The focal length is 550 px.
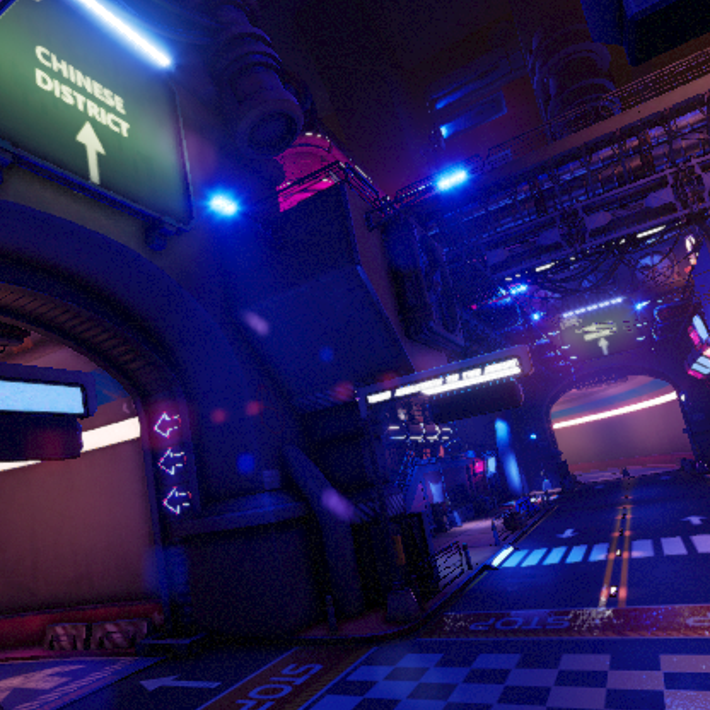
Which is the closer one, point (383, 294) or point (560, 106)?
point (383, 294)

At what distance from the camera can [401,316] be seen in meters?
18.9

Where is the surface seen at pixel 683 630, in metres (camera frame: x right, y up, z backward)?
(7.29, -6.26, -12.75)

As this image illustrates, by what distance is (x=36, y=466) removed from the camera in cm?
2252

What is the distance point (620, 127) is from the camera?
28.5 m

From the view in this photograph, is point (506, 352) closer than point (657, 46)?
No

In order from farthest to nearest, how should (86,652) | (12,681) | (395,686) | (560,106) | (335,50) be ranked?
(335,50)
(560,106)
(86,652)
(12,681)
(395,686)

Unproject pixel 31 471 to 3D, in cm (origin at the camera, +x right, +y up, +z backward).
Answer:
(-1453, -525, -2256)

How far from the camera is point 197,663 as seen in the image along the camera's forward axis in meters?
15.2

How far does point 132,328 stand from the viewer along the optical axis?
17.8 metres

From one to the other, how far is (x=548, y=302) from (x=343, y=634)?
58.2m

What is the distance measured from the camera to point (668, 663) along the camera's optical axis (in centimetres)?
1105

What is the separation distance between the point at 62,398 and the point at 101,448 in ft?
44.6

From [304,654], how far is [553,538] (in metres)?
18.1

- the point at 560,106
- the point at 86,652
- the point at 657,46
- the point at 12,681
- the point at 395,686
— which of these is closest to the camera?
the point at 657,46

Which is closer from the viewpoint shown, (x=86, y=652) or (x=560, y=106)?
(x=86, y=652)

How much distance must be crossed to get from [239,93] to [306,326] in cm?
869

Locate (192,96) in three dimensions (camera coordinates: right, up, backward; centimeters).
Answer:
(-591, 910, -1971)

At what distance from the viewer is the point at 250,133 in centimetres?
2015

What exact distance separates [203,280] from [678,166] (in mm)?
23890

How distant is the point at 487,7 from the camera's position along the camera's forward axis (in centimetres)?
8643

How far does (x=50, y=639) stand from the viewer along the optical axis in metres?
19.1

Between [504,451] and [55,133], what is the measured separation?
5310cm
